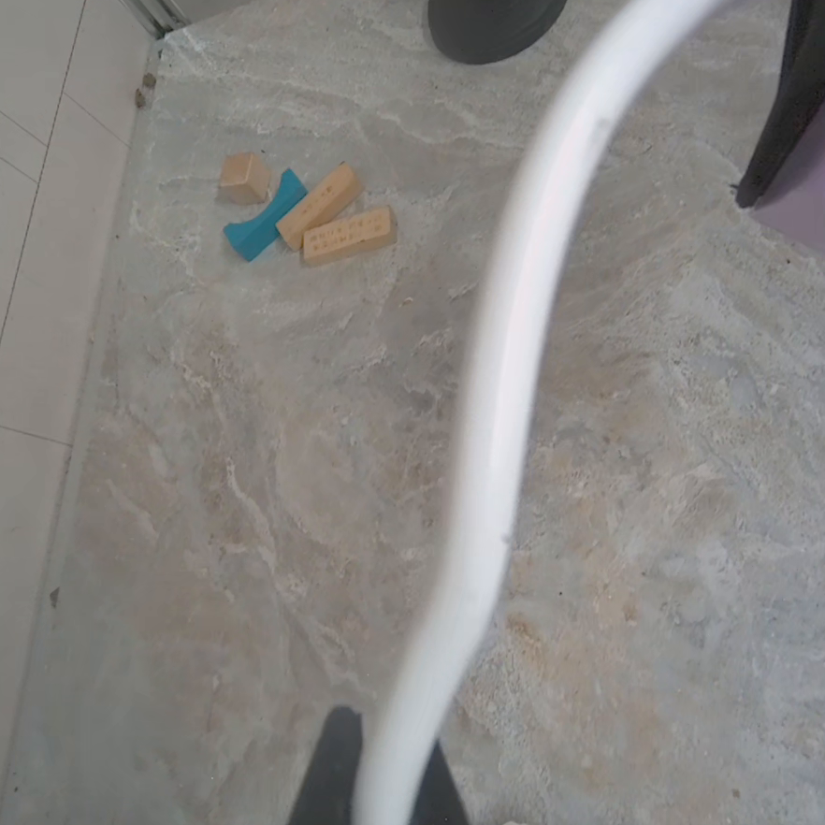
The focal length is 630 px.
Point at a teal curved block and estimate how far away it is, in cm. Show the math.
Location: (251, 236)
Endpoints: (234, 248), (302, 183)
Size in pixels = √((302 − 234)² + (248 − 183)²) = 94 px
Physical size ≈ 7.5 cm
Depth = focal length × physical size / size in pixels = 630 × 7.5 / 94 = 50.3 cm
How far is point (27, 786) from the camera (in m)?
0.47
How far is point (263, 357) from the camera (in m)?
0.50
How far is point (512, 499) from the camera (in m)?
0.07
